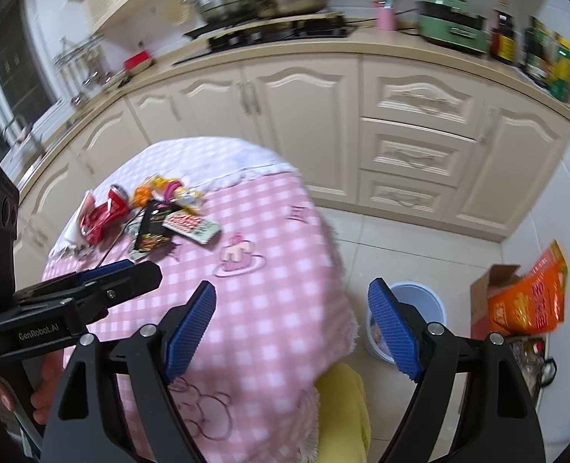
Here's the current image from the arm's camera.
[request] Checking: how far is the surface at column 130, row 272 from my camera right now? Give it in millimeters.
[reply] 117 millimeters
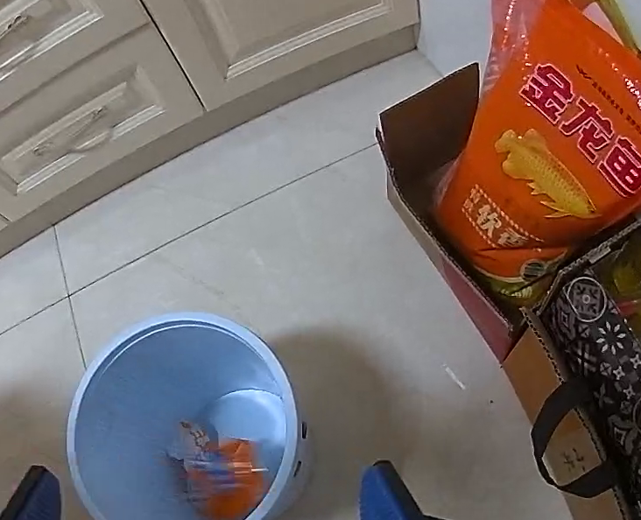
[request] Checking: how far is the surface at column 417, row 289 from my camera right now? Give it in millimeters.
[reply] 795 millimeters
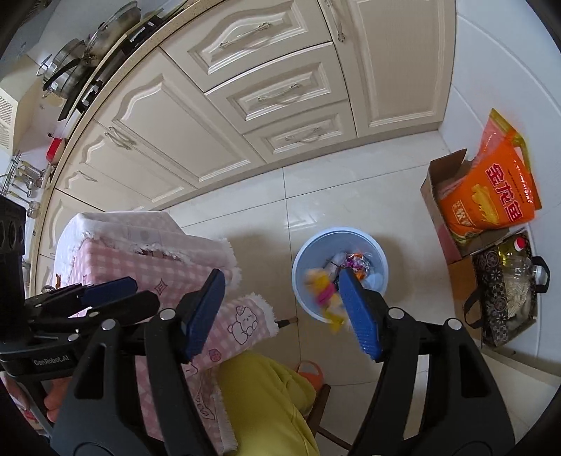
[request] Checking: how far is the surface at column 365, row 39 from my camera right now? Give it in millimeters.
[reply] 405 millimeters
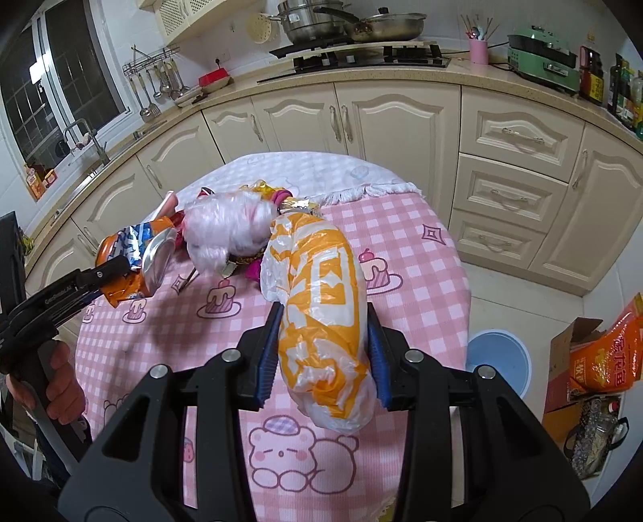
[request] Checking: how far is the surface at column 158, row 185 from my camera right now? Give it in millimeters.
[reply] 993 millimeters
